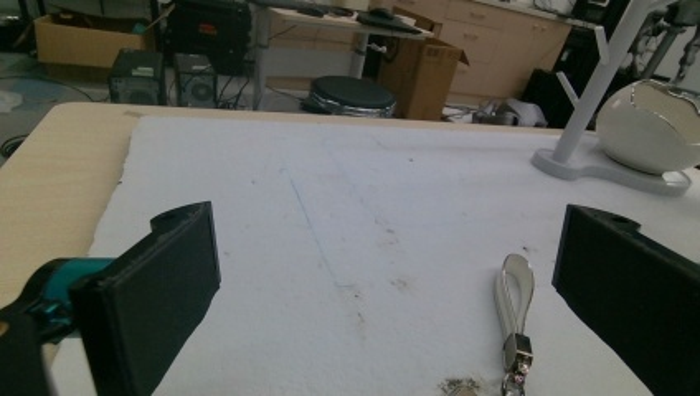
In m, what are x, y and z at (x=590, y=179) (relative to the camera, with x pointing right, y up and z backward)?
(0.310, 0.024, -0.460)

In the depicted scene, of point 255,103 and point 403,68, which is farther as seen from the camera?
point 403,68

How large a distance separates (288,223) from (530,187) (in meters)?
0.286

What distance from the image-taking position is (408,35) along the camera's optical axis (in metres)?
1.466

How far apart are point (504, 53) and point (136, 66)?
2.686 metres

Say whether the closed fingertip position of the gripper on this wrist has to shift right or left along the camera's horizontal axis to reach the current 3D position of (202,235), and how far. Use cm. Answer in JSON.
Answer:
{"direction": "left", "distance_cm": 4.3}

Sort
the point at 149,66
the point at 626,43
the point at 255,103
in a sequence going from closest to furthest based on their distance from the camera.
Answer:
the point at 626,43 → the point at 149,66 → the point at 255,103

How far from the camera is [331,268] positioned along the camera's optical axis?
9.22 inches

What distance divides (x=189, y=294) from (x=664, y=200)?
565 millimetres

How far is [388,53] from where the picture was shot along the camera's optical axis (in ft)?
8.443

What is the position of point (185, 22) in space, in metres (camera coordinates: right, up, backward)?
(-1.018, 1.087, -2.200)

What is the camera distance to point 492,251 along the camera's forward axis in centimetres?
28.3

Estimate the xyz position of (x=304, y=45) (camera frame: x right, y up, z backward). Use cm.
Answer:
(-24.2, 80.8, -189.3)

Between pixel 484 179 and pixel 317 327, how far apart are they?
0.913 ft

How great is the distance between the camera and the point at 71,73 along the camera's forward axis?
2.126 m

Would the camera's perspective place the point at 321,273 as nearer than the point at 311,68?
Yes

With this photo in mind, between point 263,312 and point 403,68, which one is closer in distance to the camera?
point 263,312

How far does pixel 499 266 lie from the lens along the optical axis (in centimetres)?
26.9

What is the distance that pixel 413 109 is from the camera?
94.71 inches

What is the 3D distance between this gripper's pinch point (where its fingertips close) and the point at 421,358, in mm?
113

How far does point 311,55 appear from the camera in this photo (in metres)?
1.935

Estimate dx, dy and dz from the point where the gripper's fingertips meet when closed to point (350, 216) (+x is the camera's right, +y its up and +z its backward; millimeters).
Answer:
(-9, -8, -173)

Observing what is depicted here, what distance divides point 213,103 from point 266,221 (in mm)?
1498

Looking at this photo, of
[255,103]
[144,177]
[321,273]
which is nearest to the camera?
[321,273]

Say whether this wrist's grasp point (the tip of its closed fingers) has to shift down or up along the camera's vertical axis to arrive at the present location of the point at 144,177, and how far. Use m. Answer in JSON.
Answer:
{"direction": "up", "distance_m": 0.024}

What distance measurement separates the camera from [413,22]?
5.608ft

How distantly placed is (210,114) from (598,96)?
1.461 ft
